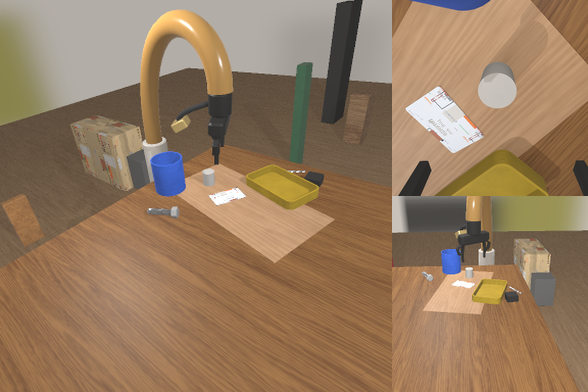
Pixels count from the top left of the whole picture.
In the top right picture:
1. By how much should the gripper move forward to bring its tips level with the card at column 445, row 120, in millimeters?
about 85 millimeters
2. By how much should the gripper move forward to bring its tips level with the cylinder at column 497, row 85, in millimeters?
about 52 millimeters
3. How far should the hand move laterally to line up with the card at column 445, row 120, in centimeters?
left by 7.1 centimeters
